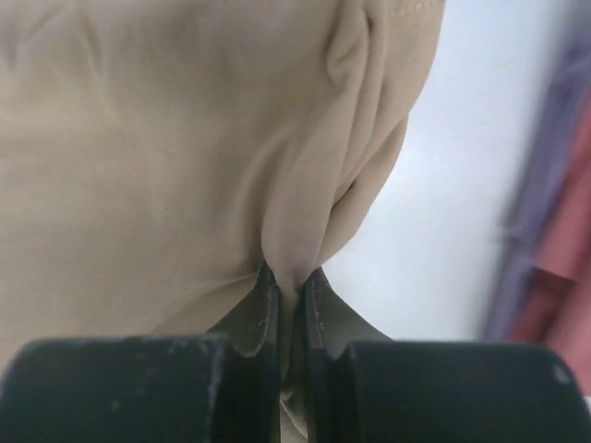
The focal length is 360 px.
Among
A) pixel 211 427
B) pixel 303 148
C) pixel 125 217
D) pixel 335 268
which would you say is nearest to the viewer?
pixel 211 427

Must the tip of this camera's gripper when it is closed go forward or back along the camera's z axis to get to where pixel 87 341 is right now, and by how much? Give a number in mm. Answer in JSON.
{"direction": "back", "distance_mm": 114}

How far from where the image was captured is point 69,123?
17.1 centimetres

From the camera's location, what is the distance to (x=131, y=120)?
171 millimetres

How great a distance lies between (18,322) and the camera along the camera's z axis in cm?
19.2

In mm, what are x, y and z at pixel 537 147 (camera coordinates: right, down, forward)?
(137, -46, 207)

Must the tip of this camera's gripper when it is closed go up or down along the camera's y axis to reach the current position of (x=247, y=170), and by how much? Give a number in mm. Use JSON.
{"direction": "up", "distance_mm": 44}

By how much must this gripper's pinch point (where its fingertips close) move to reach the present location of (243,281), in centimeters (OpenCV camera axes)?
(-2.6, 0.9, 2.7)

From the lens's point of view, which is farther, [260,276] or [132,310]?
[132,310]

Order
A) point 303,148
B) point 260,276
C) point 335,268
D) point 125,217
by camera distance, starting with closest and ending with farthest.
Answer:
point 260,276
point 303,148
point 125,217
point 335,268

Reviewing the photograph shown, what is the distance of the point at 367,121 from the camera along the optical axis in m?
0.152

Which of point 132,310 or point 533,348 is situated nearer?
point 533,348

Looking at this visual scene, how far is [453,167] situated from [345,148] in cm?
10.0

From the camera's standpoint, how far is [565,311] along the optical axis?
189 millimetres

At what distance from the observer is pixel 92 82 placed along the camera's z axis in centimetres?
16.5

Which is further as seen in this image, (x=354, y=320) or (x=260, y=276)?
(x=260, y=276)

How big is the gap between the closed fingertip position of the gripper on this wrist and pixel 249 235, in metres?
0.032

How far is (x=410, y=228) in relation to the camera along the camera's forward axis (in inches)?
8.81

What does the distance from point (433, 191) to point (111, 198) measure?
182mm

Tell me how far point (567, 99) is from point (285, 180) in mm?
158

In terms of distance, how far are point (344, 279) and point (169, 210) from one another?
0.363 feet

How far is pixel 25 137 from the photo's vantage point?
170 millimetres

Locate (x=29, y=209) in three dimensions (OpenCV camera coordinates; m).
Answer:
(-0.137, -0.010, 0.181)

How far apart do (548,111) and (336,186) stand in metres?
0.141

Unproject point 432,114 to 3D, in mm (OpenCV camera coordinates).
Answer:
(77, -66, 209)

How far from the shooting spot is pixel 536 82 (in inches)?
8.30

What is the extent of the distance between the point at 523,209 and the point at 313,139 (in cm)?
14.2
